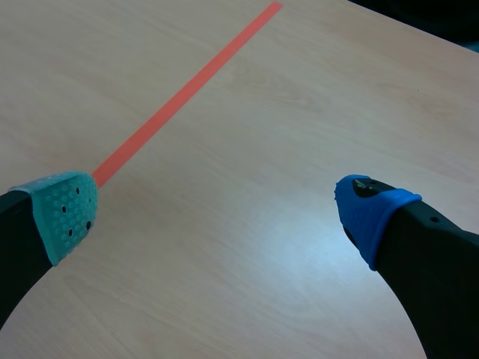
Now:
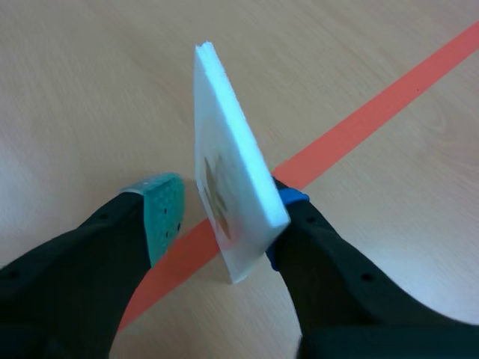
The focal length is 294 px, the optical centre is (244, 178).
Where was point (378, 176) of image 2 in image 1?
[212, 100]
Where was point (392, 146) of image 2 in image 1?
[217, 85]
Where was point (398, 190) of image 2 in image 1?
[224, 104]
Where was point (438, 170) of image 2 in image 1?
[243, 91]
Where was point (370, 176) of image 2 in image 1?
[208, 101]
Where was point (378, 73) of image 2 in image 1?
[204, 52]
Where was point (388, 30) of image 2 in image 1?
[206, 28]
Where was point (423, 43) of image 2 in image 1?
[227, 31]
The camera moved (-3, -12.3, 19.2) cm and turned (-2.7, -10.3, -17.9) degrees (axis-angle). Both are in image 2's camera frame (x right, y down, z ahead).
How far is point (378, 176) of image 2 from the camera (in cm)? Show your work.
Same point in image 1: (212, 100)
Lens distortion: small
Corrected for the turn = (212, 100) rotated by (2.7, 10.3, 17.9) degrees = (292, 87)
Disparity in y = 87 - 176 = -89 px
Pixels from centre = 87 - 178 = -91 px
Depth = (focal length * move down - pixels from centre * move ahead) / disparity = (294 * (-12.3) - (-91) * 19.2) / (-89) = (-3616.2 - (-1747.2)) / (-89) = -1869 / (-89) = 21.0 cm
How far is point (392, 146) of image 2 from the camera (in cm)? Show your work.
Same point in image 1: (217, 85)
Lens distortion: small
Corrected for the turn = (217, 85) rotated by (2.7, 10.3, 17.9) degrees = (302, 73)
Disparity in x = 302 - 392 = -90 px
Pixels from centre = 302 - 244 = 58 px
Depth = (focal length * move right - pixels from centre * move ahead) / disparity = (294 * (-3) - 58 * 19.2) / (-90) = (-882 - 1113.6) / (-90) = -1995.6 / (-90) = 22.2 cm
